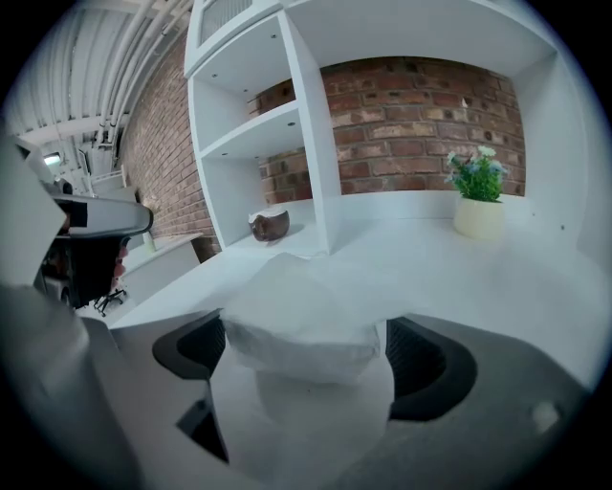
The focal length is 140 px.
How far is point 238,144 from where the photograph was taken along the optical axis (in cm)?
25.9

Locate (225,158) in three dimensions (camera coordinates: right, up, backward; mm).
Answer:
(-205, 221, -323)

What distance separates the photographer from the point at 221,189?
0.331 m

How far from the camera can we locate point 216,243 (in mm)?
861

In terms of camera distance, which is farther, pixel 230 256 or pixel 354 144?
pixel 354 144

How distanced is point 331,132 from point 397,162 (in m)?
0.244

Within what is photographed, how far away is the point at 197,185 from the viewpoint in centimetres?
72.4

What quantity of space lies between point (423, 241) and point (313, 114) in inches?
11.64

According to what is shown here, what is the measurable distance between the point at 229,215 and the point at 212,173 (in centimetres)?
11.7

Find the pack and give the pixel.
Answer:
(302, 310)

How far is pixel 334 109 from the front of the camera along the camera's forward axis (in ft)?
1.230

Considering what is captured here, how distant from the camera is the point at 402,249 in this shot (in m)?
0.222

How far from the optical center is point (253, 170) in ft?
1.441

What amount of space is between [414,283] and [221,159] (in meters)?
0.473

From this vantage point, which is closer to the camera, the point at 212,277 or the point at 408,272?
the point at 408,272

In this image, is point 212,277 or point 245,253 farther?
point 245,253

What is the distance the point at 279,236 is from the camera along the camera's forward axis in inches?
13.07

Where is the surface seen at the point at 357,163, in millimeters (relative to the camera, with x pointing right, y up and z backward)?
(179, 261, -428)
